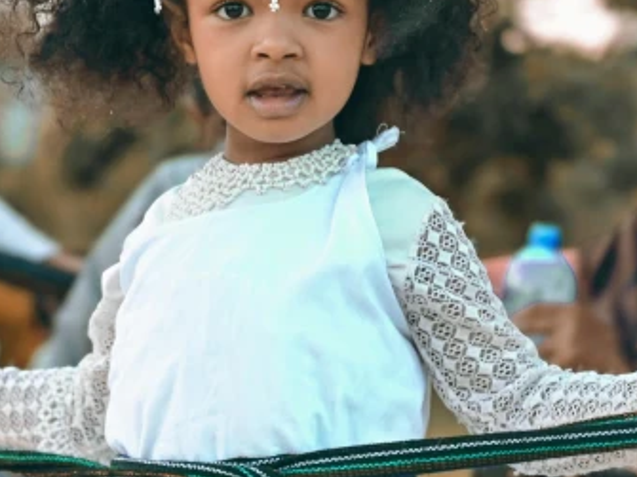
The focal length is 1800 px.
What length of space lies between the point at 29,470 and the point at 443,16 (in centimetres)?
82

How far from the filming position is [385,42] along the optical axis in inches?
91.1

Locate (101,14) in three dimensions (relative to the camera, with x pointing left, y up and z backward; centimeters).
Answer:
(30, 31, -251)

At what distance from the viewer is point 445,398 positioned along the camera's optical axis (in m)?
2.28

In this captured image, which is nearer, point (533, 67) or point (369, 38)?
point (369, 38)

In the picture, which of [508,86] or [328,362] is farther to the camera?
[508,86]

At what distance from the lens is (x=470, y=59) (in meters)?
2.50

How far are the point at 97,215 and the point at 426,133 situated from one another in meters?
6.40

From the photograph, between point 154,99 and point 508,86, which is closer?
point 154,99

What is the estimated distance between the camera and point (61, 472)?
7.71ft

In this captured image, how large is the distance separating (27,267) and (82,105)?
197 centimetres

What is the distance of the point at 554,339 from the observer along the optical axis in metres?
3.50

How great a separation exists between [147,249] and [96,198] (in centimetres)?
684

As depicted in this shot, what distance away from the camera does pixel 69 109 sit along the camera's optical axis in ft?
8.54

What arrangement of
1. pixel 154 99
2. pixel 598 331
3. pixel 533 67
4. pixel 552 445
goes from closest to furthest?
pixel 552 445 → pixel 154 99 → pixel 598 331 → pixel 533 67

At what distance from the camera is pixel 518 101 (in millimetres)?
8517

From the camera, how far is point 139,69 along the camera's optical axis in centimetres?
257

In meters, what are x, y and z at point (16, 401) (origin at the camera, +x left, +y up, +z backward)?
(0.42, -0.23, -2.50)

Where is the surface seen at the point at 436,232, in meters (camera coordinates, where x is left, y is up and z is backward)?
(-0.14, 0.01, -2.23)

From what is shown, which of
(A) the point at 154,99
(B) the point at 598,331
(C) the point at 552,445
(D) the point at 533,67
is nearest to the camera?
(C) the point at 552,445

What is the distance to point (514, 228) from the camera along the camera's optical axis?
9061 millimetres

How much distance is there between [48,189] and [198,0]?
6.94 m

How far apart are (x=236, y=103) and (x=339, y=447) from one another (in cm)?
45
